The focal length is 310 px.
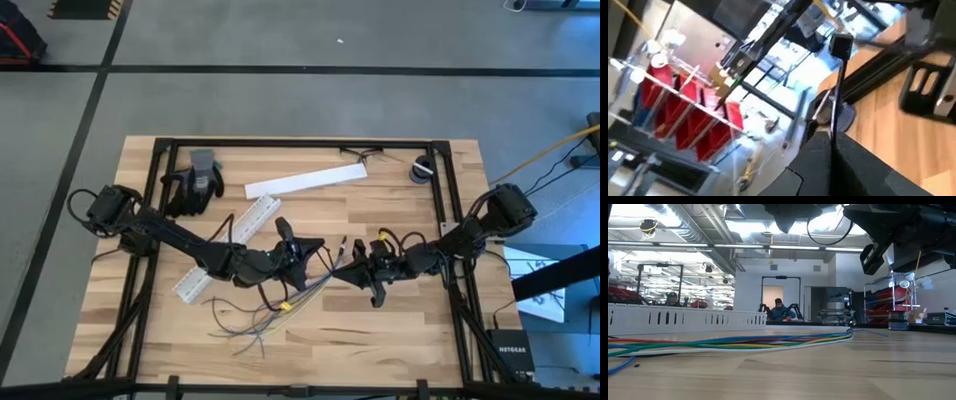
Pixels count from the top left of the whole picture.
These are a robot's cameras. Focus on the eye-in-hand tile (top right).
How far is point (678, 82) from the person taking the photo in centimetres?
391.1

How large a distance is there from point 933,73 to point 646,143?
166.47 inches

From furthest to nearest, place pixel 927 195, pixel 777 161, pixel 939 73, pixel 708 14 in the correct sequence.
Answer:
1. pixel 708 14
2. pixel 777 161
3. pixel 939 73
4. pixel 927 195

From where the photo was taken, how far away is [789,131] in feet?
11.054

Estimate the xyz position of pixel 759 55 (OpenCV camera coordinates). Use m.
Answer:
(-0.177, -0.350, 2.507)

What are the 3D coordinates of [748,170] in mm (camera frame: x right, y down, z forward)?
(-396, 878, 3719)

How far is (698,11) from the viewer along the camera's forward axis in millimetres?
3721

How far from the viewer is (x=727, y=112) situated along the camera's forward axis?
4.017 metres

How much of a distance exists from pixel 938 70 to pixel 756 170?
345.9 centimetres

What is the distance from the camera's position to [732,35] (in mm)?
3793

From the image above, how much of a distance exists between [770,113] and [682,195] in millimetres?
1518

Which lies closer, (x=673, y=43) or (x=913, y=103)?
(x=913, y=103)

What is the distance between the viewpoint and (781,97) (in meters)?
3.814

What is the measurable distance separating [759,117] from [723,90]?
4.041ft

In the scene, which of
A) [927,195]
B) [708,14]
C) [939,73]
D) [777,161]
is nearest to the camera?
[927,195]

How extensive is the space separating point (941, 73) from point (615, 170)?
11.965 feet

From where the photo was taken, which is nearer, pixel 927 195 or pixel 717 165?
pixel 927 195

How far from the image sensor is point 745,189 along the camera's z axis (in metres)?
3.508

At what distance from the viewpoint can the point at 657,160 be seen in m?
3.422

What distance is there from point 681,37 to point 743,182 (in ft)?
6.159

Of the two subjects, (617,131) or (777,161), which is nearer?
(777,161)

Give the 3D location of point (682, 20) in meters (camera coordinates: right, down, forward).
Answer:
(-1.181, -0.930, 3.708)

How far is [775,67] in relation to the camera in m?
3.807
